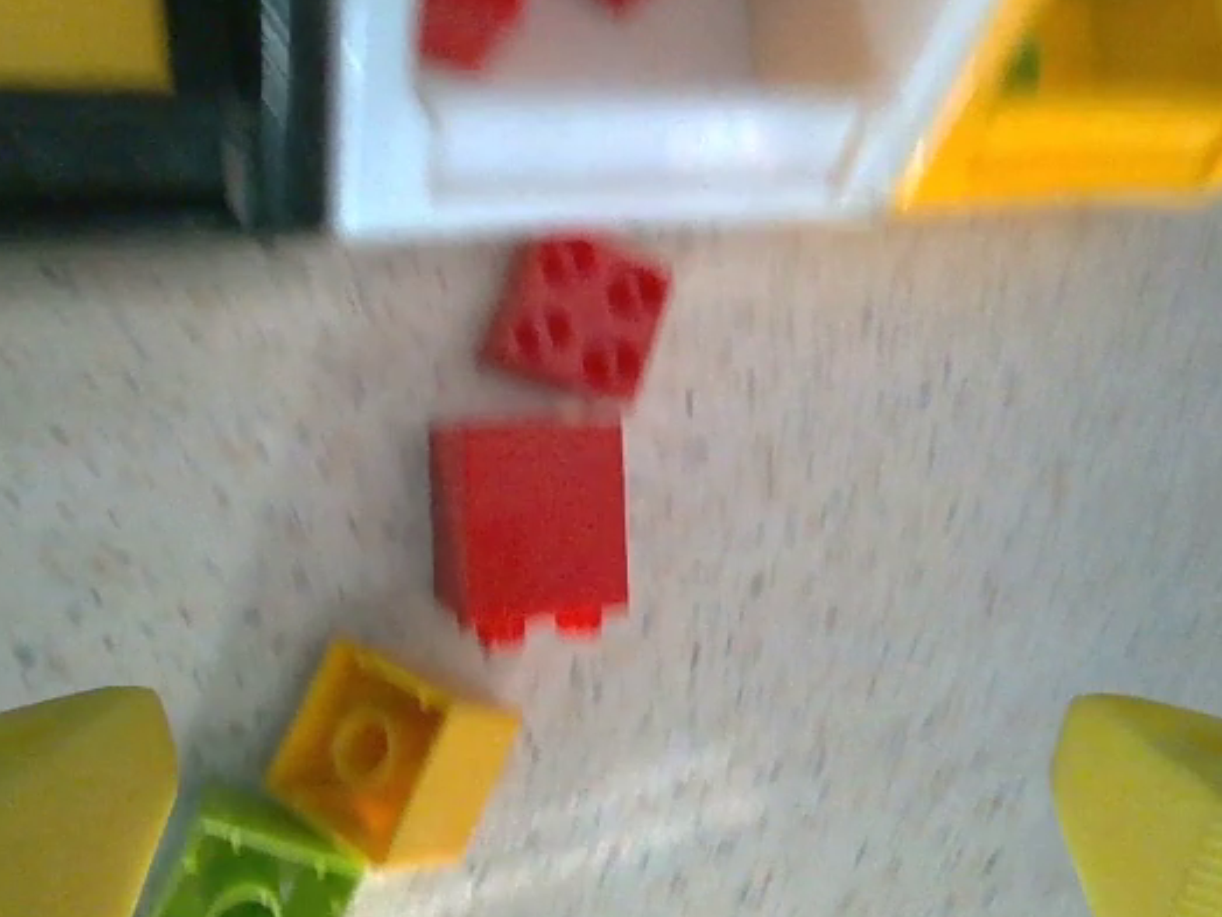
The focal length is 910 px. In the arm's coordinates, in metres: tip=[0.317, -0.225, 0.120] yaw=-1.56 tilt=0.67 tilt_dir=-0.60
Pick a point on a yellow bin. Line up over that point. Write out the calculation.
Yellow bin: at (1181, 54)
Spot straight below the gripper: (401, 598)
Error right in the image ≈ 0.209 m
Error up in the image ≈ 0.142 m
Image right, in the arm's axes = (cos(yaw), sin(yaw)) = (cos(-1.56), sin(-1.56)) = (0.011, -1.000)
Image up, in the arm's axes = (-sin(yaw), cos(yaw)) = (1.000, 0.011)
Move = error right * image right + error up * image up = 0.209 * (0.011, -1.000) + 0.142 * (1.000, 0.011) = (0.144, -0.207) m
New position = tip + move = (0.317, -0.225) + (0.144, -0.207) = (0.461, -0.432) m
Length of the move = sqrt(0.144^2 + (-0.207)^2) = 0.252 m
Lined up to begin with (within 0.02 m)? 0.252 >= 0.02, so no
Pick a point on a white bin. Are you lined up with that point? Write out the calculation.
White bin: at (635, 108)
Spot straight below the gripper: (401, 598)
Error right in the image ≈ 0.032 m
Error up in the image ≈ 0.093 m
Image right, in the arm's axes = (cos(yaw), sin(yaw)) = (cos(-1.56), sin(-1.56)) = (0.011, -1.000)
Image up, in the arm's axes = (-sin(yaw), cos(yaw)) = (1.000, 0.011)
Move = error right * image right + error up * image up = 0.032 * (0.011, -1.000) + 0.093 * (1.000, 0.011) = (0.093, -0.031) m
New position = tip + move = (0.317, -0.225) + (0.093, -0.031) = (0.410, -0.256) m
Length of the move = sqrt(0.093^2 + (-0.031)^2) = 0.098 m
Lined up (within 0.02 m)? 0.098 >= 0.02, so no
